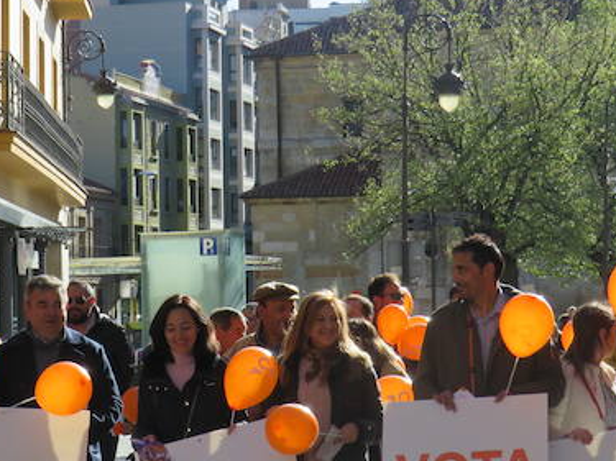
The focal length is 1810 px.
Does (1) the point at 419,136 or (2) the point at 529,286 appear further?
(2) the point at 529,286

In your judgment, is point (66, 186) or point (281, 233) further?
point (281, 233)

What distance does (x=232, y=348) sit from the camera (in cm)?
1209

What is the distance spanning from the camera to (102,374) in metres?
8.84

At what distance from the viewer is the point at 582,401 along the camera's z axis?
858 centimetres

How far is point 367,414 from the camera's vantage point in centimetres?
862

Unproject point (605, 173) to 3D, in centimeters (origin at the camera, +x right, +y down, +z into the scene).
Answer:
(851, -164, 5320)

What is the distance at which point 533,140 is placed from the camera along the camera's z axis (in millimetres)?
52586

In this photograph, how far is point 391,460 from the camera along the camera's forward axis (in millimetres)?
8049

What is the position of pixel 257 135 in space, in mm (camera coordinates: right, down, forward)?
(-2221, -4150, 79228)

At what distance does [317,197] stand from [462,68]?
63.6 feet

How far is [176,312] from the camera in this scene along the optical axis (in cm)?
911

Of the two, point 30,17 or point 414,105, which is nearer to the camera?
point 30,17

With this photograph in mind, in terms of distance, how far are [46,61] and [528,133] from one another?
22.3 meters

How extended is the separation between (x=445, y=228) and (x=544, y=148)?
8868 mm

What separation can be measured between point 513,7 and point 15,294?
28.5 metres

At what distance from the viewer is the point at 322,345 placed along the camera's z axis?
8643 millimetres

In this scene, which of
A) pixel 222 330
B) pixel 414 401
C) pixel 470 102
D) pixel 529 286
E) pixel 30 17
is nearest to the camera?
pixel 414 401

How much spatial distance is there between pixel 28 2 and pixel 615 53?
1081 inches

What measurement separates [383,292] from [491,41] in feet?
140

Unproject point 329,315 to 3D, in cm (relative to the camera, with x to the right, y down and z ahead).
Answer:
(10, 41, 865)

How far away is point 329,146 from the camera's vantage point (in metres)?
76.0

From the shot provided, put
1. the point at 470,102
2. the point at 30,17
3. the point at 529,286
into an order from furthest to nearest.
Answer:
the point at 529,286 > the point at 470,102 > the point at 30,17
